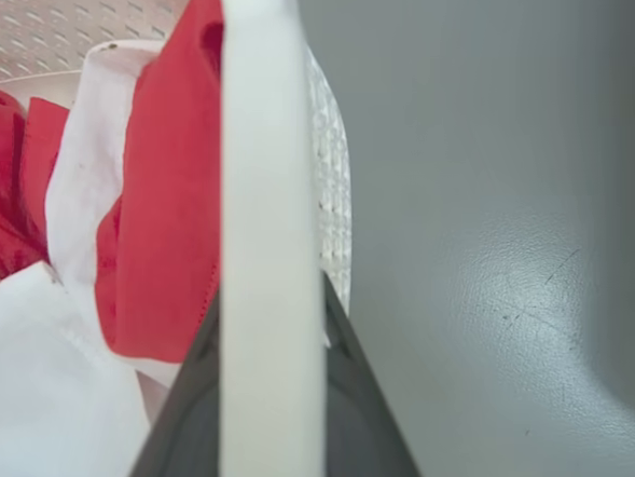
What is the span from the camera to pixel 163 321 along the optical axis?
0.410 ft

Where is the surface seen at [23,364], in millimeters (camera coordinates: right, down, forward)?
(-91, 39, 153)

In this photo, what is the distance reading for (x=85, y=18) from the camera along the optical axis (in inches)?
7.70

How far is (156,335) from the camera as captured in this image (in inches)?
4.95

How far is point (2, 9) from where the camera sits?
0.19 meters

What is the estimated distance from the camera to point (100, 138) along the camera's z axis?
0.16m

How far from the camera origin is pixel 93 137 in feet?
0.52

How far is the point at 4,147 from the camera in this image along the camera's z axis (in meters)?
0.18

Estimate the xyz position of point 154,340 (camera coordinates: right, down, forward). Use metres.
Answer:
(-0.040, 0.025, 0.126)

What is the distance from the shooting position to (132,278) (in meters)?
0.13

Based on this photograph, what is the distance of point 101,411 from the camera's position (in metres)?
0.15
